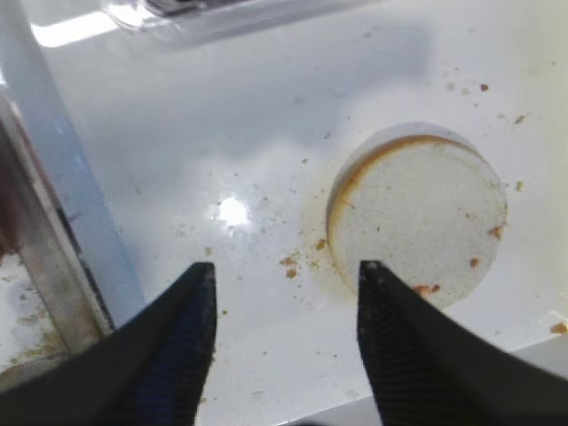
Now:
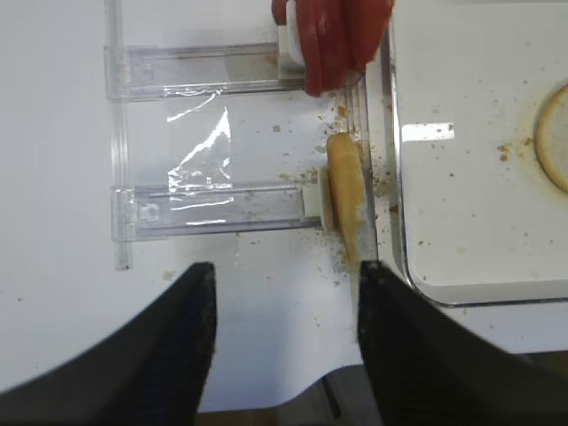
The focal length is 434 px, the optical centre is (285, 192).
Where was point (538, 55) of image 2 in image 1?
[318, 115]
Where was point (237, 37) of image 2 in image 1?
out of view
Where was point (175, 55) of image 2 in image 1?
out of view
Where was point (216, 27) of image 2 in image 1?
out of view
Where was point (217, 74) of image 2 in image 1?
out of view
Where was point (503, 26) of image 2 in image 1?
[255, 78]
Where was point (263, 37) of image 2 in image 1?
out of view
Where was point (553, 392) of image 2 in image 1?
on the gripper
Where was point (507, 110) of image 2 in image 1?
[284, 208]
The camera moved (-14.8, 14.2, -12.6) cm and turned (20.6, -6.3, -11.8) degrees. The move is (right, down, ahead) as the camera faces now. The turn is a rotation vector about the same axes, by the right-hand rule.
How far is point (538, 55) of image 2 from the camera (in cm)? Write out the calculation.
Same point in image 1: (318, 115)
Lens distortion: small
Corrected for the turn = (318, 115) rotated by (-20.6, 6.3, 11.8) degrees = (366, 286)
Parallax in y = 286 − 55 = 231 px
Pixels from centre = 286 − 192 = 94 px
Depth = (focal length × move down − pixels from centre × move ahead) ÷ parallax = (434 × 14.2 − 94 × (-12.6)) ÷ 231 = (6162.8 − (-1184.4)) ÷ 231 = 7347.2 ÷ 231 = 31.8 cm
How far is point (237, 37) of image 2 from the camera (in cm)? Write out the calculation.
Same point in image 1: out of view, so can't triangulate
Estimated depth ≈ 32.0 cm
